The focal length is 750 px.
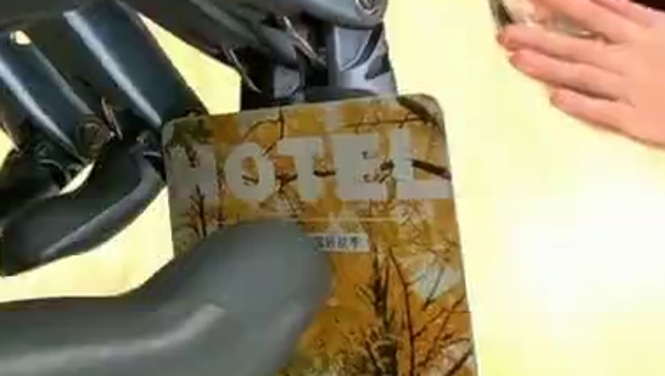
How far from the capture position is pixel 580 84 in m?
0.42

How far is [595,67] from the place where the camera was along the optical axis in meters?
0.42

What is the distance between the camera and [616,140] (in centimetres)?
43.3

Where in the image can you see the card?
(366, 336)

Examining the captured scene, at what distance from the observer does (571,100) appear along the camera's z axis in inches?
16.43

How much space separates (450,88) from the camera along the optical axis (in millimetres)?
376
